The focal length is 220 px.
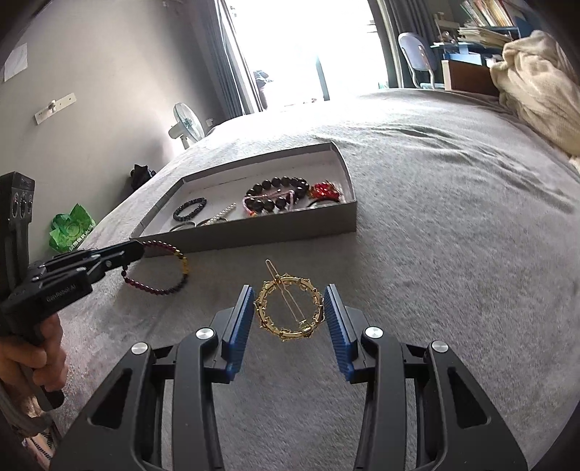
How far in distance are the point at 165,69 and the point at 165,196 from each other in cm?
213.3

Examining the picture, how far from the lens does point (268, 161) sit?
37.0cm

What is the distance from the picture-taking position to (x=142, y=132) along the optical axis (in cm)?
139.3

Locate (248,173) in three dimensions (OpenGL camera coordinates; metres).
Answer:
(-0.069, 0.116, -0.384)

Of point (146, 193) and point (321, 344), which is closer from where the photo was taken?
point (321, 344)

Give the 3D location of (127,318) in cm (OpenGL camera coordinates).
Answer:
(-17.7, -9.0, -18.9)

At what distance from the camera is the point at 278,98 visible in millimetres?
2617

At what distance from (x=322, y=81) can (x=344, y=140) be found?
7.625 ft

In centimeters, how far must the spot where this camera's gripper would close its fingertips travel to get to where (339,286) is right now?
6.0

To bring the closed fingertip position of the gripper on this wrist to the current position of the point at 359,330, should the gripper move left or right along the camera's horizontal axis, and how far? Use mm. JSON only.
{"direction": "right", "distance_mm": 28}

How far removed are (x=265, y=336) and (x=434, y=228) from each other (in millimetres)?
186

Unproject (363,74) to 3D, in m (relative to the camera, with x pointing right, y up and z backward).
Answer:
(0.872, 1.863, -1.929)

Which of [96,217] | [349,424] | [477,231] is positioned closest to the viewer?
[349,424]

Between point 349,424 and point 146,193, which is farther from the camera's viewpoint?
point 146,193

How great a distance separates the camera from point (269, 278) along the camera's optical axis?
0.199 metres

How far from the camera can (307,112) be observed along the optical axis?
2.493 feet

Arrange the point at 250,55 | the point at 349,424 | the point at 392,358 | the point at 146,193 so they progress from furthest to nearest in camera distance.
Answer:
1. the point at 250,55
2. the point at 146,193
3. the point at 349,424
4. the point at 392,358

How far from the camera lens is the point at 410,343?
0.390ft

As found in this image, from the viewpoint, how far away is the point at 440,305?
5.14 inches

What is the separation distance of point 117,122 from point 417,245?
6.297 feet

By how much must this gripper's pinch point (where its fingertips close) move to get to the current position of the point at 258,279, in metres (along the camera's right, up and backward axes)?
(-0.028, -0.002, -0.071)

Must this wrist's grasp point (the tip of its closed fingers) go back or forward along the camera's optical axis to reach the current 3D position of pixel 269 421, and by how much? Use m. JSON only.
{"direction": "back", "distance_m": 0.026}

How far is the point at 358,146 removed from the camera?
38.5 centimetres

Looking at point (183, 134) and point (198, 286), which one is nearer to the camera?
point (198, 286)

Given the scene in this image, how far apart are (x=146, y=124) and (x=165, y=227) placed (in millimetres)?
1743

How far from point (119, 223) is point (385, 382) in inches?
21.92

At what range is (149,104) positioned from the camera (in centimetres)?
139.7
